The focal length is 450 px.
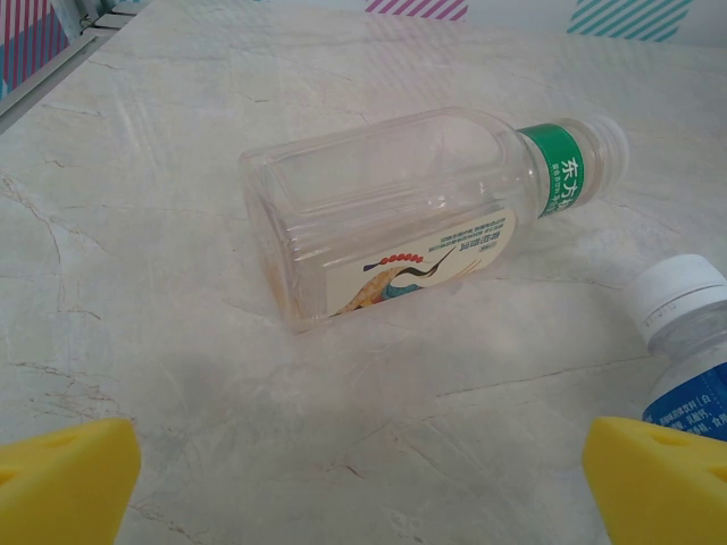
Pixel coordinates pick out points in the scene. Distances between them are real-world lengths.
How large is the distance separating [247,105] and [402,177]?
0.534 feet

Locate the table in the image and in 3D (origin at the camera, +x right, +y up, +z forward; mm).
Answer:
(148, 295), at (-87, -9, 184)

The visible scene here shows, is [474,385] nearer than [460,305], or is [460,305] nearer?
[474,385]

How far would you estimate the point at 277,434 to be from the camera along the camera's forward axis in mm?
151

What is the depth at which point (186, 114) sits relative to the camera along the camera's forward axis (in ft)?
0.882

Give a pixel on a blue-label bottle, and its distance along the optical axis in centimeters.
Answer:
(687,329), 13.5 centimeters

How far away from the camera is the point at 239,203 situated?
221 millimetres

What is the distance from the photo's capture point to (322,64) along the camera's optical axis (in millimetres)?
315

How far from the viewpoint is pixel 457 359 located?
0.563ft

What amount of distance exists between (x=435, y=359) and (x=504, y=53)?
274 mm

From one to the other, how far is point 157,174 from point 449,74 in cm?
20.8

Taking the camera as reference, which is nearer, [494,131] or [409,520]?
[409,520]

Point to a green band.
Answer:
(554, 168)

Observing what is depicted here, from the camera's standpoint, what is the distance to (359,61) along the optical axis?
0.319 meters

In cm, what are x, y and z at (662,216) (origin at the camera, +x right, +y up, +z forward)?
(15.8, 3.0, 22.9)

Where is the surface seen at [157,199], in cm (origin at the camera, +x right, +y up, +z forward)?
(-9.9, 3.7, 22.1)

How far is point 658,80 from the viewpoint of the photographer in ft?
1.057

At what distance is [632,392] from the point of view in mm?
166

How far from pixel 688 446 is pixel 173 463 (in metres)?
0.139

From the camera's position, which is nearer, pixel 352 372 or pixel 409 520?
pixel 409 520
